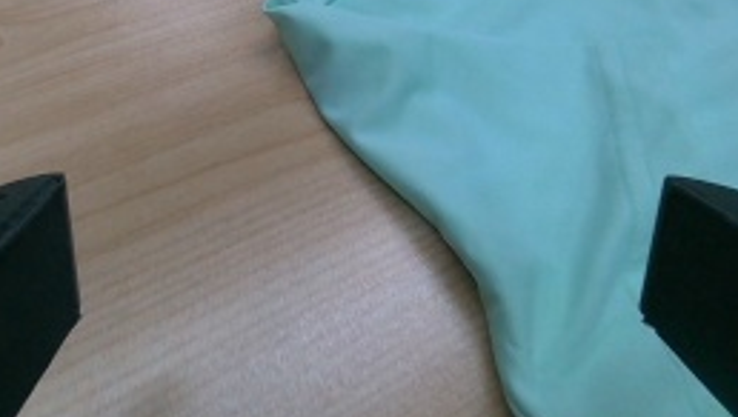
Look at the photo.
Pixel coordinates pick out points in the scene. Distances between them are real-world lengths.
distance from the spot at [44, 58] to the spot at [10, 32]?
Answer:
0.017 metres
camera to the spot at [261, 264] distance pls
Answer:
0.150 metres
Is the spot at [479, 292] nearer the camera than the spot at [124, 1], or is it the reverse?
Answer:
the spot at [479, 292]
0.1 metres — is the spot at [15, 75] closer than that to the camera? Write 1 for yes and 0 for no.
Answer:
0
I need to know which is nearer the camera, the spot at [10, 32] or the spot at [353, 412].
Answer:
the spot at [353, 412]
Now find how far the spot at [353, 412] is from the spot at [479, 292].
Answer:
0.041 metres
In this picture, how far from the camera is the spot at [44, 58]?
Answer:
0.174 metres
